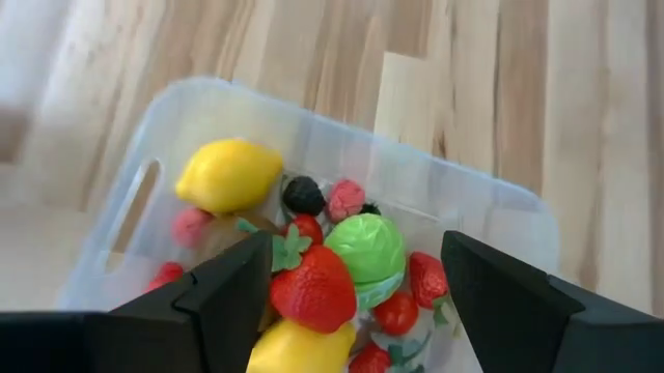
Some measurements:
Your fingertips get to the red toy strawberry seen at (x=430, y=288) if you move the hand 4.5 centimeters right, 6.4 centimeters down and 6.6 centimeters forward.
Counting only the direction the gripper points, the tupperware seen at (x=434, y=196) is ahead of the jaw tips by 12.0 centimeters.
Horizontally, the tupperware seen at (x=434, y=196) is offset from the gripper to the right.
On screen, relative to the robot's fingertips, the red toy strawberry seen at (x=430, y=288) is lower.
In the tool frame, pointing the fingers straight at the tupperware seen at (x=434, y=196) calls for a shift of 5.8 centimeters right and 2.8 centimeters down.
